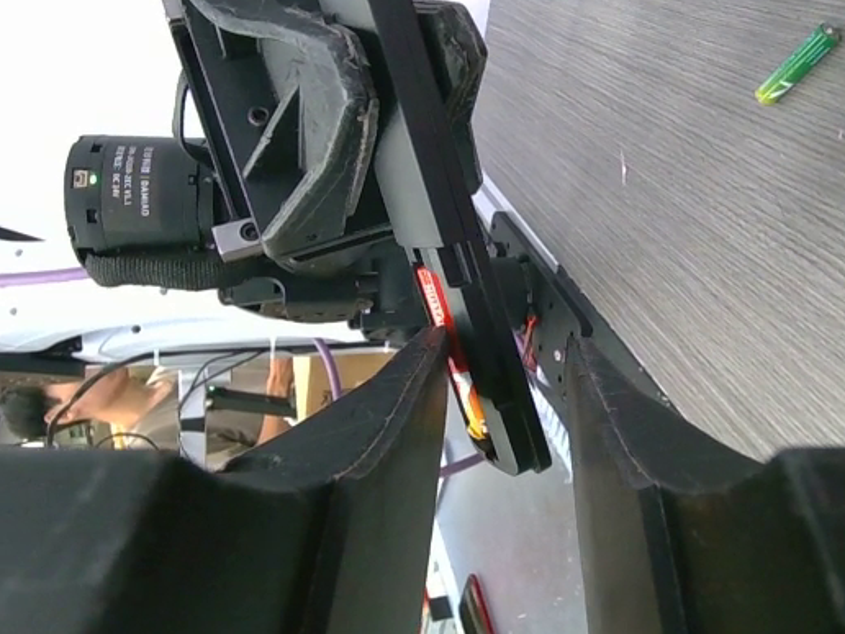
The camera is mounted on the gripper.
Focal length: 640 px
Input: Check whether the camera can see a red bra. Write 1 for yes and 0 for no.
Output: 0
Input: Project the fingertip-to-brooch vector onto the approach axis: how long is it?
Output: There isn't a brooch in this view.
